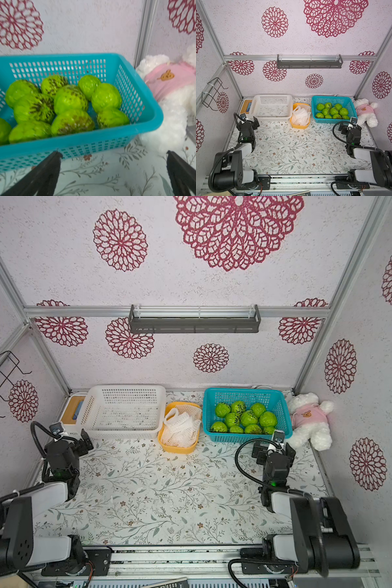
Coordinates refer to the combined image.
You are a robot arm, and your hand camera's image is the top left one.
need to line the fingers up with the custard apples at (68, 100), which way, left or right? left
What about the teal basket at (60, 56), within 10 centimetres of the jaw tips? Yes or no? no
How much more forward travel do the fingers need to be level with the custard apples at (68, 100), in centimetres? 13.8 centimetres
